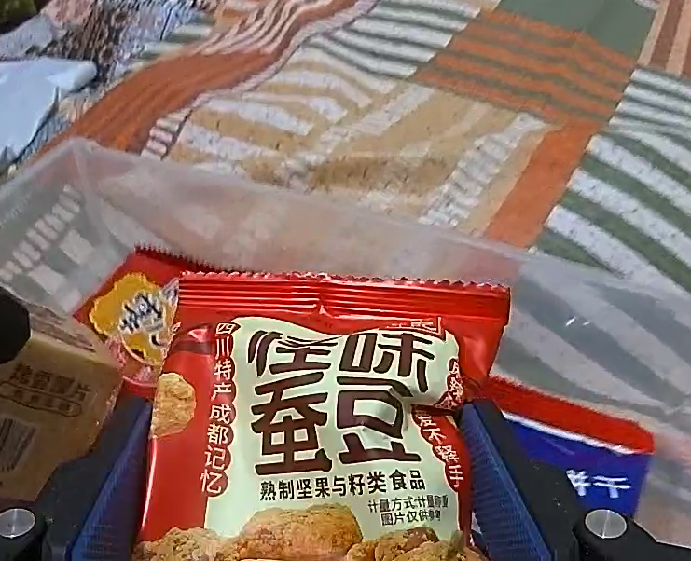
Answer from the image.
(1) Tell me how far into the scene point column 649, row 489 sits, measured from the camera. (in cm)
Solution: 17.3 centimeters
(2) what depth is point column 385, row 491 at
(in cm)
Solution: 9.8 centimeters
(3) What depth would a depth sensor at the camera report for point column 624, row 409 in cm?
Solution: 20.1 centimeters
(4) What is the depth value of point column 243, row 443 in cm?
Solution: 10.6 centimeters
